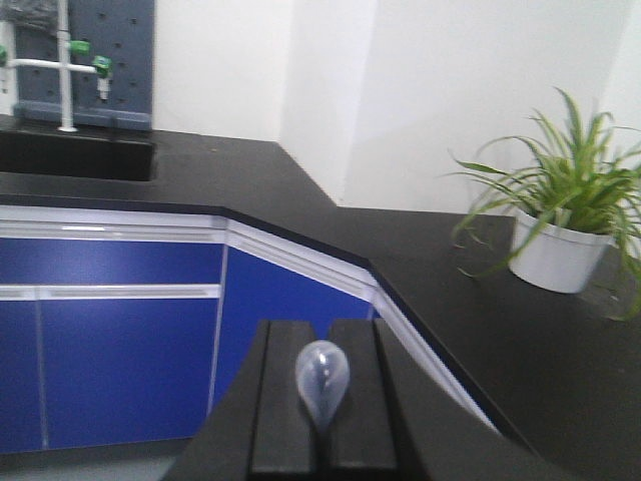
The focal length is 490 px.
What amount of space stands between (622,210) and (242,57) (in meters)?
1.275

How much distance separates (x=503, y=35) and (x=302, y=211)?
63.4 centimetres

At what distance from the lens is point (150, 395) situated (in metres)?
1.233

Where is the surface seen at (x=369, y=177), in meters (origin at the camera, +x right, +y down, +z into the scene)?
(0.120, -0.118, 1.211)

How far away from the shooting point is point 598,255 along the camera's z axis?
3.003 ft

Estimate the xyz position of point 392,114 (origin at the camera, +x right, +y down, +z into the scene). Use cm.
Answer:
(17.0, -26.3, 116.7)

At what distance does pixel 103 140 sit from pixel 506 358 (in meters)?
1.267

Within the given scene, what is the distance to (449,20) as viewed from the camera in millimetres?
1128

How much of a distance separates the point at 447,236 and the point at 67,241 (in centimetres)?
82.9

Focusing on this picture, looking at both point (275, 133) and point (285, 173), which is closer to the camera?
point (285, 173)

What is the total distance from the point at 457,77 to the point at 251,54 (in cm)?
80.3

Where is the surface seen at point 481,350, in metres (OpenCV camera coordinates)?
(0.231, 0.178, 0.712)

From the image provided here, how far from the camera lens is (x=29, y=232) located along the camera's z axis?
40.27 inches

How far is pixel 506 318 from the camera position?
32.02 inches

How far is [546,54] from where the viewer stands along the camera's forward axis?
1231 mm

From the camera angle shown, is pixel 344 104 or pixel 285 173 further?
pixel 285 173

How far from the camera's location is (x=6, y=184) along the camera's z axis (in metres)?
1.023

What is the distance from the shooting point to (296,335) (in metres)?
0.108

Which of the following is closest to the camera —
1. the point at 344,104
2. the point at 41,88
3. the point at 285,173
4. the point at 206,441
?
the point at 206,441

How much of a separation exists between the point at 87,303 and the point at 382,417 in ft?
3.802

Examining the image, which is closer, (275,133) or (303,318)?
(303,318)

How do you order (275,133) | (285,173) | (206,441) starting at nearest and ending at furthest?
(206,441) → (285,173) → (275,133)

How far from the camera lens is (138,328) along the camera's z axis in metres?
1.163
